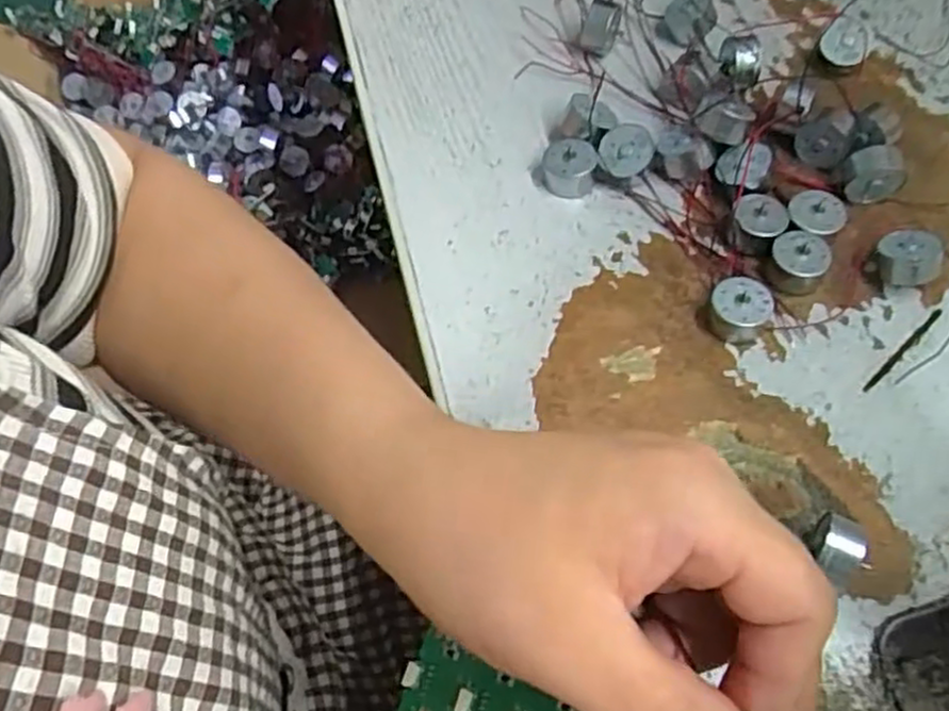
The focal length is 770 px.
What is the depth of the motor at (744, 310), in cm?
30.5
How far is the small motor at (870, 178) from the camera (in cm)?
33.1
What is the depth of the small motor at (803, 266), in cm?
31.6
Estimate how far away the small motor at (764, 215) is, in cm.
32.5
